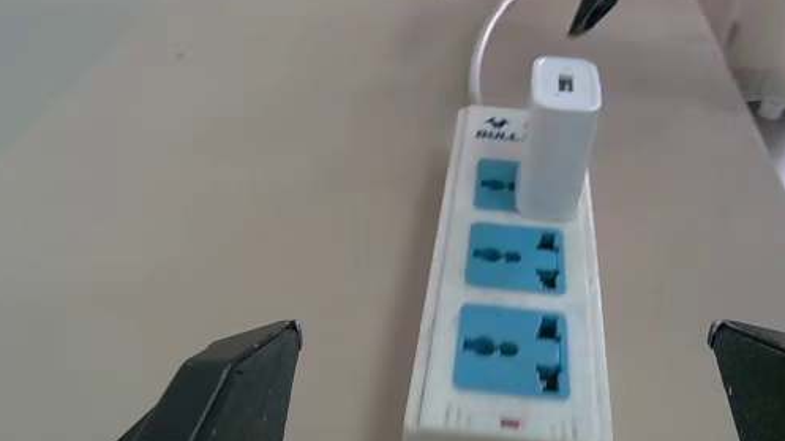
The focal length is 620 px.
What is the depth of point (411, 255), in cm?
26.3
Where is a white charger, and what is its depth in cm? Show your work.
Position in the image: (566, 95)
Opposite edges: (549, 218), (570, 59)
Size in the image = sqrt((570 - 549)**2 + (218 - 59)**2) = 160 px
Physical size ~ 5.4 cm
Distance from the camera = focal length * physical size / size in the image = 620 * 5.4 / 160 = 20.9 cm
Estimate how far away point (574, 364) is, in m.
0.18
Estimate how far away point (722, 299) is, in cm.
25.3
